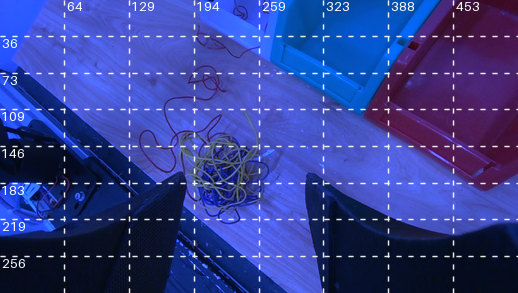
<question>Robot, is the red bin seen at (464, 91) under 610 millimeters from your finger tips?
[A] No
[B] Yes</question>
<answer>[B] Yes</answer>
